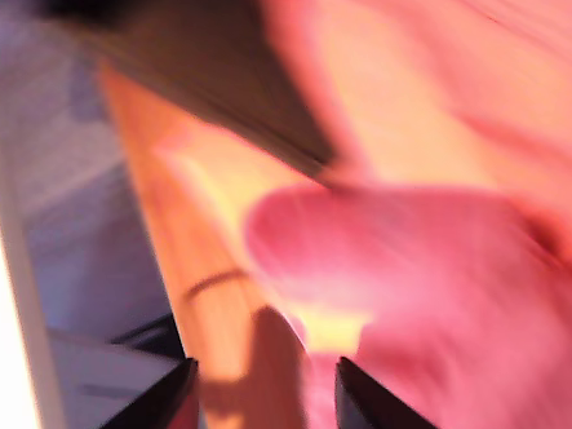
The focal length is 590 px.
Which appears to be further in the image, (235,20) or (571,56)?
(571,56)

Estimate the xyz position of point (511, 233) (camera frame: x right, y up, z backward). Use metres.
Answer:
(0.084, -0.007, -0.223)

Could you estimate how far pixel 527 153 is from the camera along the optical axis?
0.232m

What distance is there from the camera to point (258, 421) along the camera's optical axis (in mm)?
240

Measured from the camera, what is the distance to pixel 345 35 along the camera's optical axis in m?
0.271

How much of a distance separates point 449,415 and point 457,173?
0.093m

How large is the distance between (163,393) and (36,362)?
0.676 ft

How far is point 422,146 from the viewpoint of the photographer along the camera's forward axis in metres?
0.245

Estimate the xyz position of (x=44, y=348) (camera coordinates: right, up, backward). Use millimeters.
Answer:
(-122, -67, -288)

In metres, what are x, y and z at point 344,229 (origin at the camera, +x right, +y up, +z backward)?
(0.023, -0.006, -0.239)

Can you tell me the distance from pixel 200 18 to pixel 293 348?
14.2cm

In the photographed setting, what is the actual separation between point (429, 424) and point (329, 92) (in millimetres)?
190

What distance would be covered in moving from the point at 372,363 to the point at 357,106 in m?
0.110

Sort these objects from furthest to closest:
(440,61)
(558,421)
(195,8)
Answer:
(440,61) → (558,421) → (195,8)

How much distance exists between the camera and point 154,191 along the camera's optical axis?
0.286 metres

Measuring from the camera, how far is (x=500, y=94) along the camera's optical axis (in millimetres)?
241

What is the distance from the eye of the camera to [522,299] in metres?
0.213

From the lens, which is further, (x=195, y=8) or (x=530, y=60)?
(x=530, y=60)

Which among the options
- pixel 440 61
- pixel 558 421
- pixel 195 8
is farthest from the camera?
pixel 440 61

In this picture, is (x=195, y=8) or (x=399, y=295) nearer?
(x=195, y=8)

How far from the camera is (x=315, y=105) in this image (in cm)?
16.0

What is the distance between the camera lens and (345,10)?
0.899 ft

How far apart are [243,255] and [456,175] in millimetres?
95
